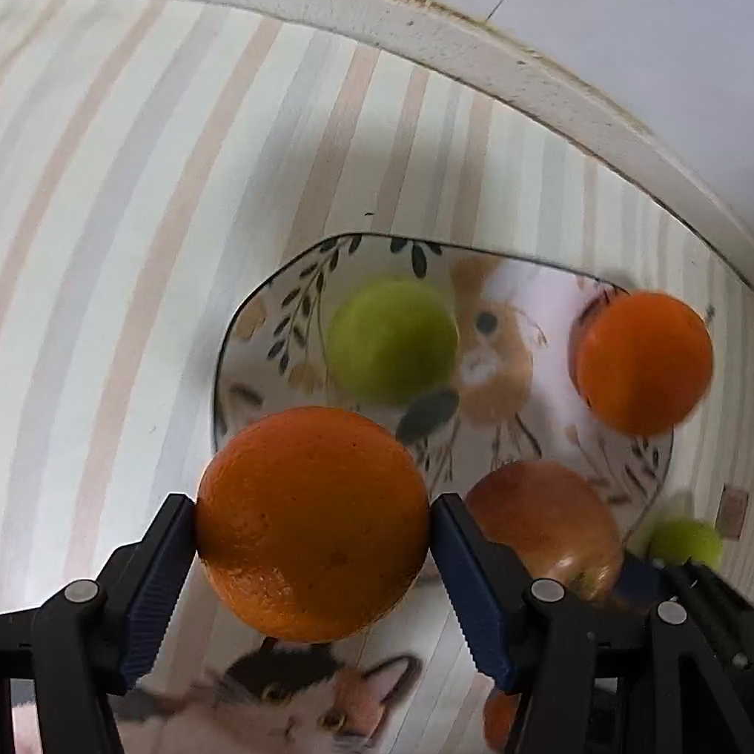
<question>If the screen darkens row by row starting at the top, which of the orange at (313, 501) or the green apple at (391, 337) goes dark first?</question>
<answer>The green apple.</answer>
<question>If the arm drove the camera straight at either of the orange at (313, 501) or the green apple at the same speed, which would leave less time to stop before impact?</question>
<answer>The orange.</answer>
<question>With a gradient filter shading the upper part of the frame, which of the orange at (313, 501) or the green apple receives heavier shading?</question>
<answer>The green apple.</answer>
